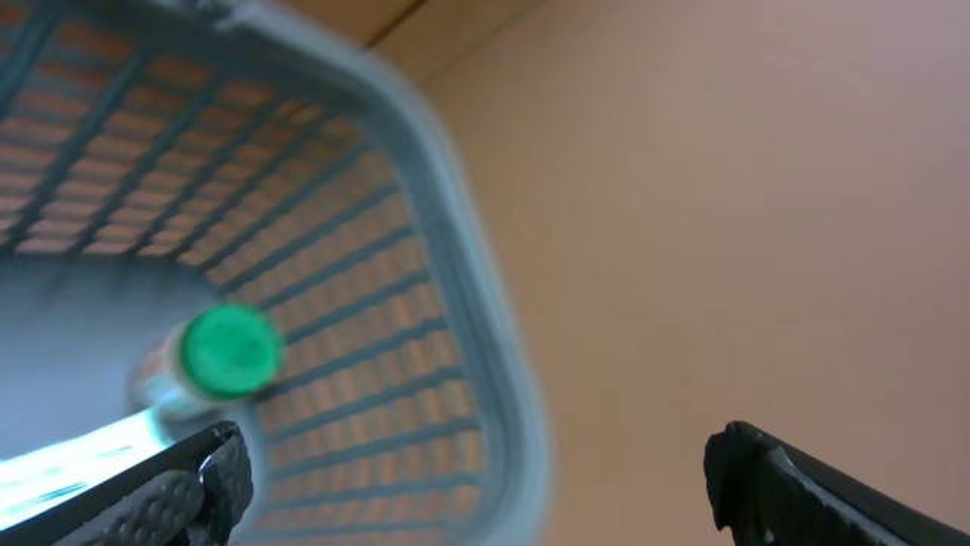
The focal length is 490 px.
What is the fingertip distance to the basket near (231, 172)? 311 mm
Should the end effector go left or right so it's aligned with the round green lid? left
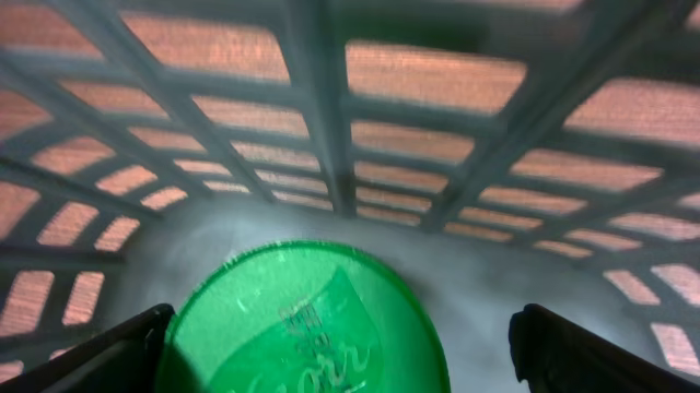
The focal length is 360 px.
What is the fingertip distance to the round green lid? 23 mm
